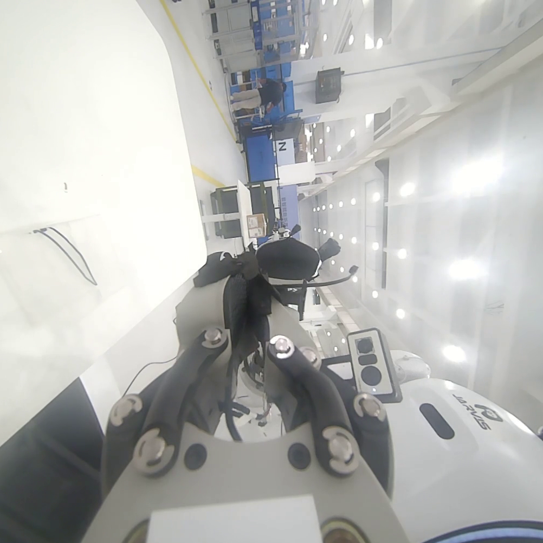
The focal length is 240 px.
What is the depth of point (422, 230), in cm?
486.8
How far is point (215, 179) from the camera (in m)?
3.598
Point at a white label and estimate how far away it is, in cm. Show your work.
Pixel: (273, 535)
Opposite edges: (148, 533), (320, 533)
Size in the image = 320 - 148 = 172 px
Actual size ≈ 3.4 cm
Distance from the camera = focal length * actual size / size in the image = 240 * 3.4 / 172 = 4.7 cm
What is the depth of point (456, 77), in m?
4.036
